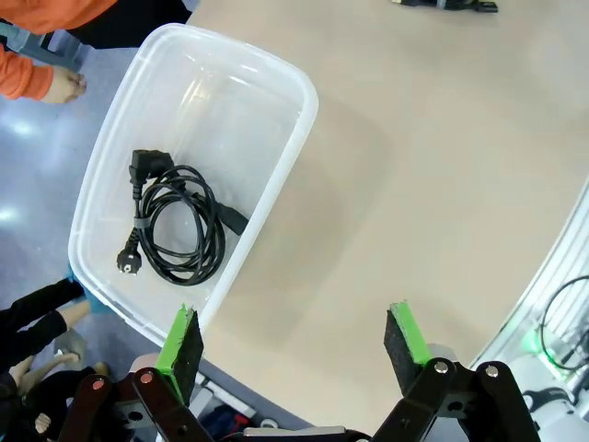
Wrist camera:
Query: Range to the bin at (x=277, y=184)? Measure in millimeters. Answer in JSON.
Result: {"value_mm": 309}
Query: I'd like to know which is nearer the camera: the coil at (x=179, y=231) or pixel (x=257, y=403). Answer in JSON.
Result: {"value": "coil at (x=179, y=231)"}
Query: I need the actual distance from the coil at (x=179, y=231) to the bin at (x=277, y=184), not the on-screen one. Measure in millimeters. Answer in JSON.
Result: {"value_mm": 193}
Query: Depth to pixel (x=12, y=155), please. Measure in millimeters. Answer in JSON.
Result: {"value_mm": 1628}
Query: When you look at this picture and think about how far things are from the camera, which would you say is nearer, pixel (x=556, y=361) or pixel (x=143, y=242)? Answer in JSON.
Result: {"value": "pixel (x=143, y=242)"}
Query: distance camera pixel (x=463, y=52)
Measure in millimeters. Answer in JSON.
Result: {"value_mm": 342}
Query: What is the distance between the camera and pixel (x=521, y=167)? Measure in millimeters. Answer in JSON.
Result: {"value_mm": 348}
